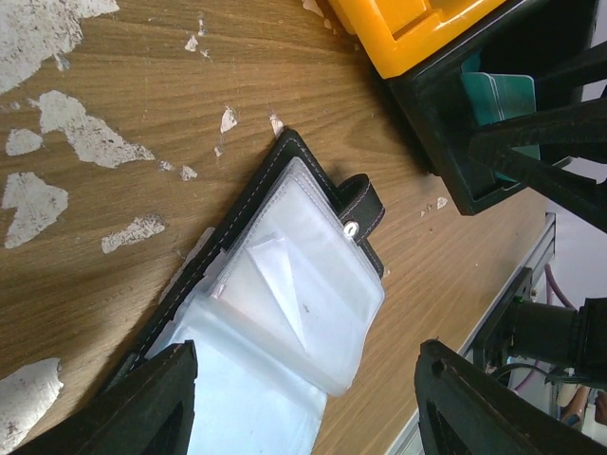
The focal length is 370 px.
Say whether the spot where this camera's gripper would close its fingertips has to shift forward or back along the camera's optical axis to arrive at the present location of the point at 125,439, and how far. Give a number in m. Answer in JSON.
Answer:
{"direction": "back", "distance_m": 0.034}

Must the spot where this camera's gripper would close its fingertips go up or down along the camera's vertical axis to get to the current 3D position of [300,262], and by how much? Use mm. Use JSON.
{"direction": "up", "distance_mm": 22}

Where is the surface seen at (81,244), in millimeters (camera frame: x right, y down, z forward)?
(-60, 3, 100)

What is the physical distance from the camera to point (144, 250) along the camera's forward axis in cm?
11.3

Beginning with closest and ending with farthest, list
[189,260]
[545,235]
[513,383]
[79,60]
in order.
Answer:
[79,60] → [189,260] → [513,383] → [545,235]

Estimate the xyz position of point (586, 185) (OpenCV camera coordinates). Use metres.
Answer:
(0.130, -0.021, 0.168)

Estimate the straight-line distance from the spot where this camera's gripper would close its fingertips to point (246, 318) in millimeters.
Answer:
39

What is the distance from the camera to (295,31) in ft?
0.50

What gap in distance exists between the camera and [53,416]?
0.10 meters

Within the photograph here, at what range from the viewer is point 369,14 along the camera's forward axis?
14.4 centimetres

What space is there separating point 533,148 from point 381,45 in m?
0.10

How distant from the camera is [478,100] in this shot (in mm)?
192

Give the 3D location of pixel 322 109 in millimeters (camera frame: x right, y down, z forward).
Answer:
(9, -55, 168)

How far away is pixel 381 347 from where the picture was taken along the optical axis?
8.86 inches

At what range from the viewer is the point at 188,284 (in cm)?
12.1

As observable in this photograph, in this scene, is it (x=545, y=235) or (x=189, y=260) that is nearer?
(x=189, y=260)

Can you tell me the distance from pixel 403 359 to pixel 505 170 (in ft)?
0.46

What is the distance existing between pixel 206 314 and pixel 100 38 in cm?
8.5

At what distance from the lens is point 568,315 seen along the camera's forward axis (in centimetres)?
37.6

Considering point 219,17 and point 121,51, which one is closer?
point 121,51

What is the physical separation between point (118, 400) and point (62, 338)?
0.152 ft

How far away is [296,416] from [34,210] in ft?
0.40

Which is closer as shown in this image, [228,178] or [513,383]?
[228,178]

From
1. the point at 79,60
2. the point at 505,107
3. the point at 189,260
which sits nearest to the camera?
the point at 79,60

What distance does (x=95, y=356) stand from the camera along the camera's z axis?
105mm

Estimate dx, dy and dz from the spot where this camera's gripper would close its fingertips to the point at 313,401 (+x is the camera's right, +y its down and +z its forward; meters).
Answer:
(0.004, 0.042, 0.071)
